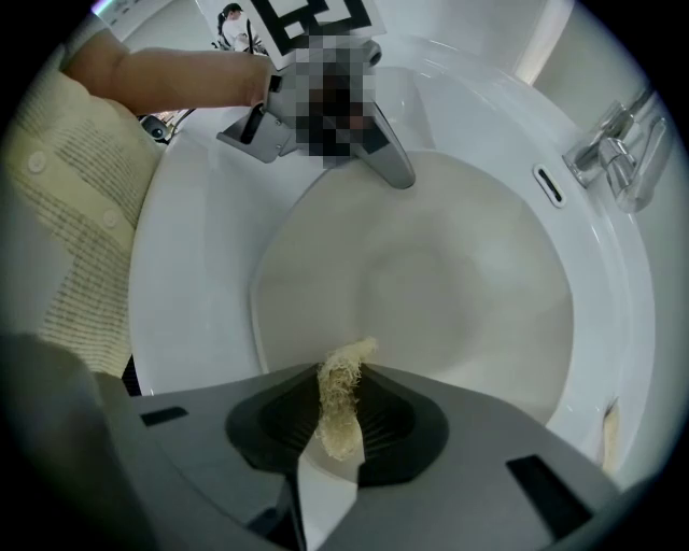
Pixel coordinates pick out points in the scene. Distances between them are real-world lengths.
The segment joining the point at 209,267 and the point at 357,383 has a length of 7 in.
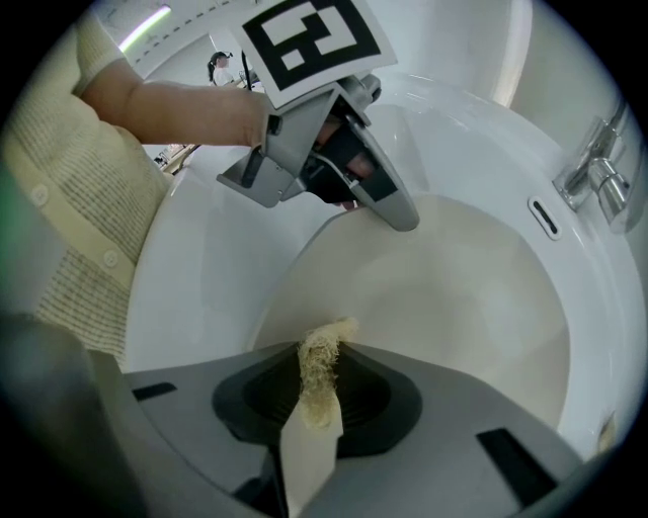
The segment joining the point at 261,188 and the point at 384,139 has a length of 11 in.
